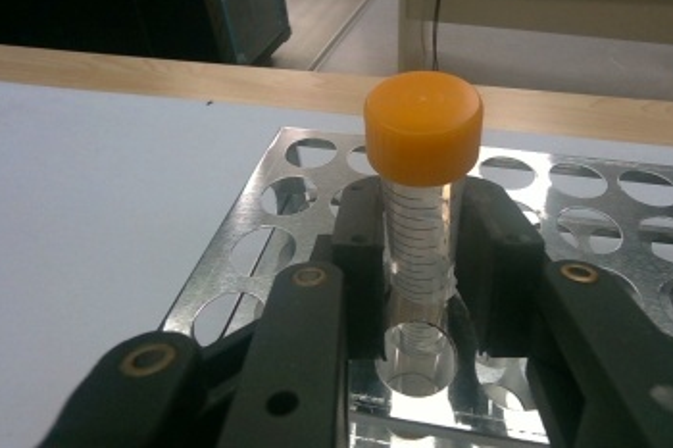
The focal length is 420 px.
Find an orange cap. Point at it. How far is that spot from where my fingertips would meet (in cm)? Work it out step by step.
Where the fingertips would meet: at (422, 241), depth ~ 11.2 cm
Orange cap: at (422, 104), depth ~ 6.5 cm
Ahead = object depth - fingertip depth = 6.5 - 11.2 = -4.7 cm
Right of the fingertips ~ -0.4 cm
Down from the fingertips ~ -2.4 cm
Distance = sqrt(ahead**2 + right**2 + down**2) = sqrt((-4.7)**2 + (-0.4)**2 + (-2.4)**2) = 5.3 cm
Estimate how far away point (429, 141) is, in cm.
6.2
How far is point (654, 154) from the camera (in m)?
0.28
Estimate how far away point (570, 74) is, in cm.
181.8
